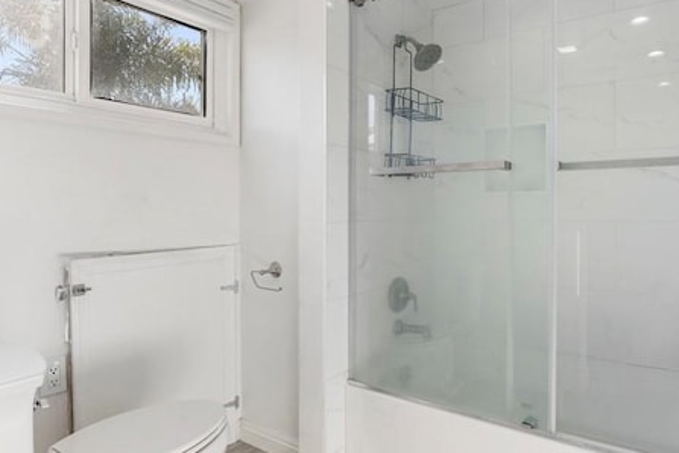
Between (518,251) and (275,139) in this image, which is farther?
(275,139)

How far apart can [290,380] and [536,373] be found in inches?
43.9

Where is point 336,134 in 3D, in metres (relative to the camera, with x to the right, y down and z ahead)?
(-0.01, -0.39, 1.88)

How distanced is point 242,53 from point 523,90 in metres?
1.43

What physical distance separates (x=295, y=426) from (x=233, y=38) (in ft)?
6.25

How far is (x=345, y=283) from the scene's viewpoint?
6.43 feet

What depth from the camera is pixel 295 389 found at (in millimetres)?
2144

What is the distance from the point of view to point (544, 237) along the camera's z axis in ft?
5.25

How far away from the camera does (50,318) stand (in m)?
1.72

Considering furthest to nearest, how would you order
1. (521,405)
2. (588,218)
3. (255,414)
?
(255,414)
(588,218)
(521,405)

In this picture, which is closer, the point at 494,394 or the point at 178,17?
the point at 494,394

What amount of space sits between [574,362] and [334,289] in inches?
40.1

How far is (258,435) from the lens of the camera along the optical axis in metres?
2.27

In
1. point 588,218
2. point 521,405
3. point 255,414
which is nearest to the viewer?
point 521,405

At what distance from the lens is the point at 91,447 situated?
1.41 m

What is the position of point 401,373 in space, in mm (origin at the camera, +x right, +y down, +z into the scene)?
(271, 618, 1892)

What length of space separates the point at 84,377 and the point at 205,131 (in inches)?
44.3

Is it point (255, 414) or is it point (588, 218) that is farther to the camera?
point (255, 414)

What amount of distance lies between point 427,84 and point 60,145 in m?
1.41

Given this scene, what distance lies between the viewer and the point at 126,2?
1950 millimetres

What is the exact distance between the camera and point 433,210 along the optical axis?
187 cm

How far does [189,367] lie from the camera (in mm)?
2124

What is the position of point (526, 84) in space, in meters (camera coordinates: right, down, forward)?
(0.72, -0.55, 1.61)
